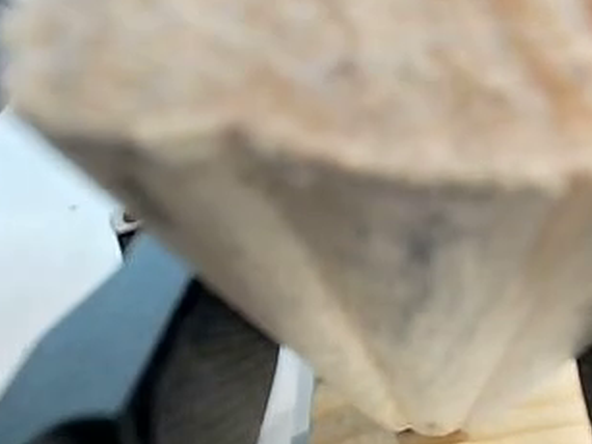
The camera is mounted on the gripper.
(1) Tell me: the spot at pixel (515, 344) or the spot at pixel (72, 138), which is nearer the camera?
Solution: the spot at pixel (72, 138)
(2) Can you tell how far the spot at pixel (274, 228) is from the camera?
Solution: around 2.1 inches
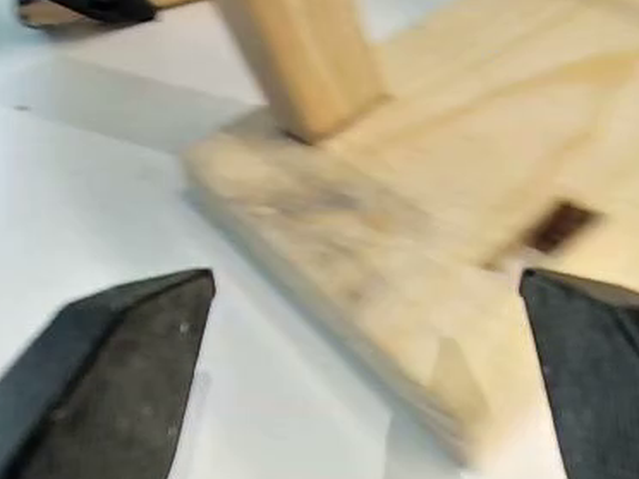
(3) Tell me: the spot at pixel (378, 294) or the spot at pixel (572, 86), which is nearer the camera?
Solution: the spot at pixel (378, 294)
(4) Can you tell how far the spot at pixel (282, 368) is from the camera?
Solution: around 5.6 inches
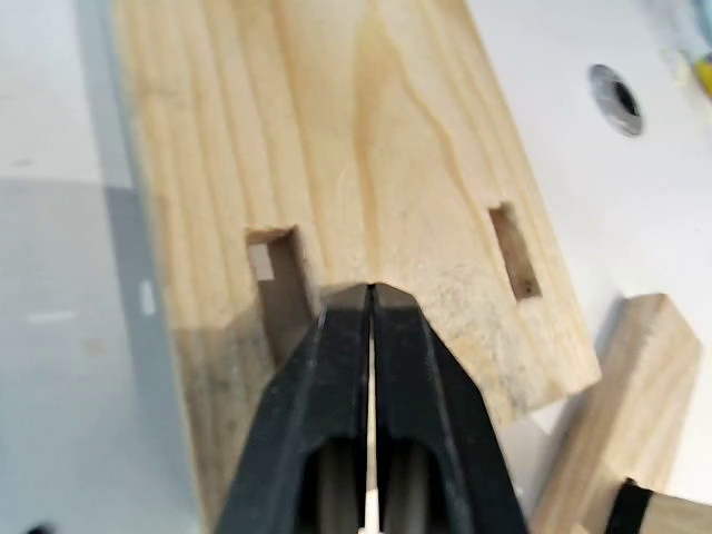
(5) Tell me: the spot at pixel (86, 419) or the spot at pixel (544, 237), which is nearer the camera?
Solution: the spot at pixel (86, 419)
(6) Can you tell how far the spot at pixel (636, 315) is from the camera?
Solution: around 8.1 inches
